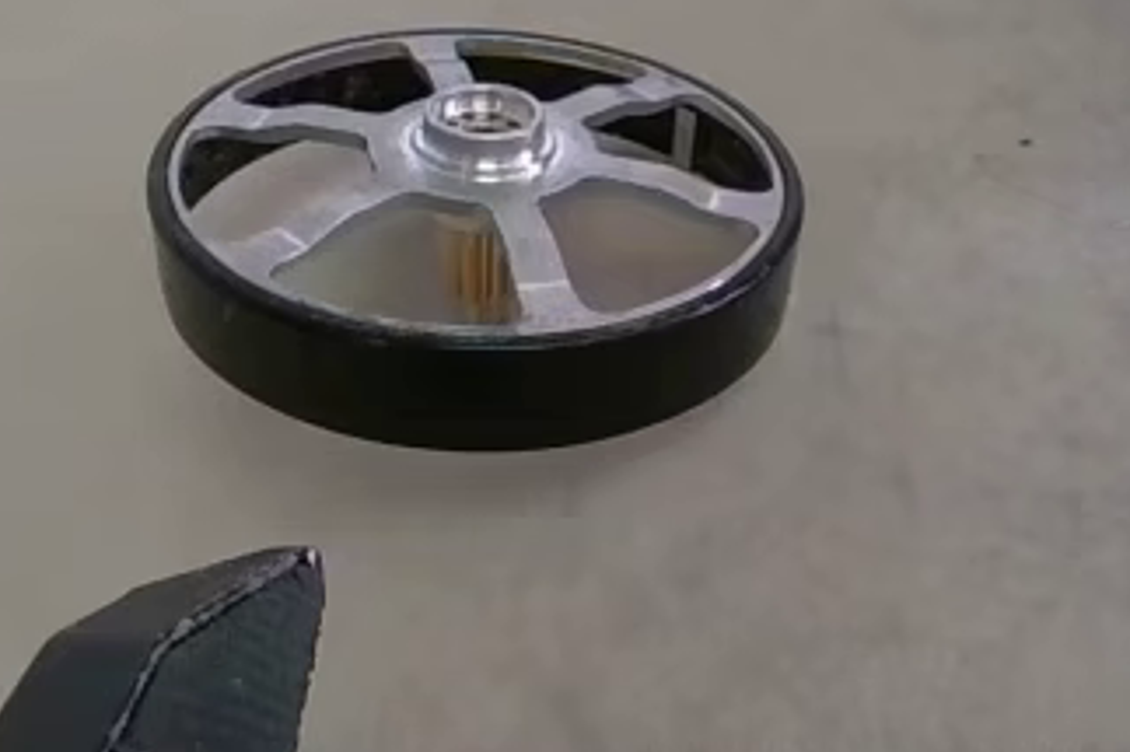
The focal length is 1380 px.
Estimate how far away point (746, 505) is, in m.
0.165
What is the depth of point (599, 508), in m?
0.167
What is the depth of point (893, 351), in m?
0.177
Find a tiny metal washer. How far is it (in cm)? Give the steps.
Pixel: (481, 127)
Opposite edges: (155, 241), (795, 241)
Size in pixels = 795 - 155 = 640 px
True size ≈ 7.4 cm
Depth = focal length · true size / size in pixels = 1380 · 7.4 / 640 = 16.0 cm
